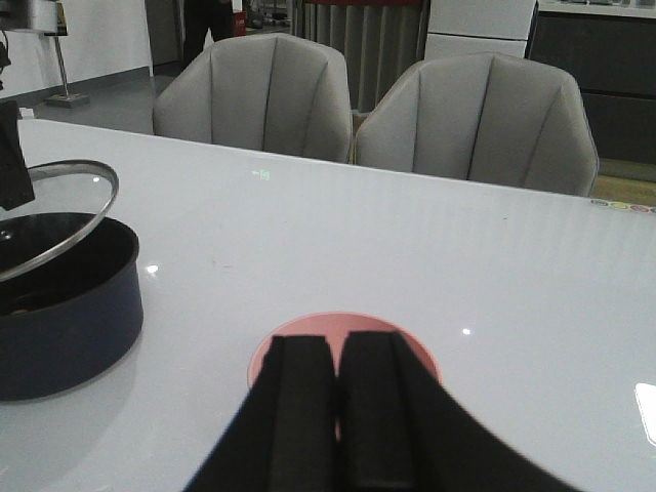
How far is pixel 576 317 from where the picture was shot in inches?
20.75

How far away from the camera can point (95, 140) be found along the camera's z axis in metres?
0.97

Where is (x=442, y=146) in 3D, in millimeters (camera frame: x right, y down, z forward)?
(248, -201, 1129)

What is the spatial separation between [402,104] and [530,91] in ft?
0.87

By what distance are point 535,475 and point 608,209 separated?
0.81 metres

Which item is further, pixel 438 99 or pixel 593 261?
pixel 438 99

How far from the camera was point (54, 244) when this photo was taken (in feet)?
1.49

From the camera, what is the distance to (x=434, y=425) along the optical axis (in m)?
0.08

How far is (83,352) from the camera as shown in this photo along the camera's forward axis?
40.1 cm

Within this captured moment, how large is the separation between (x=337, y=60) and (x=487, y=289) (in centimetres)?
77.7

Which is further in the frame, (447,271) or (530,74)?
(530,74)

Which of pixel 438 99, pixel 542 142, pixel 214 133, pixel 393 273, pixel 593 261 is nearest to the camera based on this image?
pixel 393 273

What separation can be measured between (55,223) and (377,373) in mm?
454

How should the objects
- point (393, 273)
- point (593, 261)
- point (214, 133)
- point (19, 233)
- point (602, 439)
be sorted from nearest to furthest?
point (602, 439) → point (19, 233) → point (393, 273) → point (593, 261) → point (214, 133)

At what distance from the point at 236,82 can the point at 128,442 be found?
99.7 cm

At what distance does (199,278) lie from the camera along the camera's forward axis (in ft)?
1.85

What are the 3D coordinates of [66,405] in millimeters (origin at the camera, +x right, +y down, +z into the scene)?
(-209, 133, 397)

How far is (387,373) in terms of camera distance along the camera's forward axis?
10.0 cm

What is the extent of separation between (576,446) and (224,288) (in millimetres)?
358

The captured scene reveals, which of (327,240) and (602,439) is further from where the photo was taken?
(327,240)

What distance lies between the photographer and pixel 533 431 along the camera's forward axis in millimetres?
394

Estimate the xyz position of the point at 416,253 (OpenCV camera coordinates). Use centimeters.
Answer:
(10.7, 2.3, 63.2)

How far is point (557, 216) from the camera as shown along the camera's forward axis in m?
0.74
